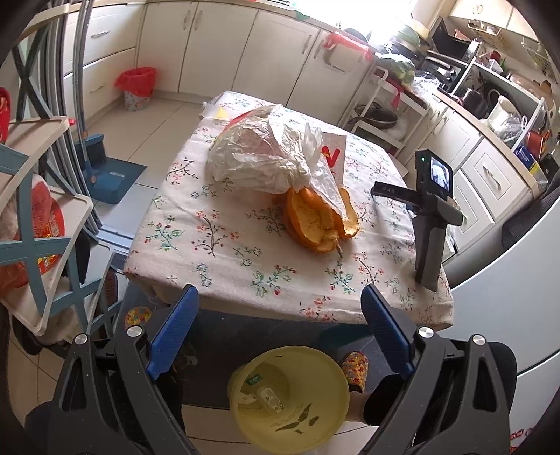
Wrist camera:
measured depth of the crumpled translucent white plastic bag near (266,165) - 9 inches
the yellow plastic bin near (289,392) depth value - 17 inches
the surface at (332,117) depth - 49 inches
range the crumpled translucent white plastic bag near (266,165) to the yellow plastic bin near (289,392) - 21 inches
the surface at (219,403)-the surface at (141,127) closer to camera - the surface at (219,403)
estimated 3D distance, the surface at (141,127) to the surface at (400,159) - 60 inches
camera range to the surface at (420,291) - 11 inches
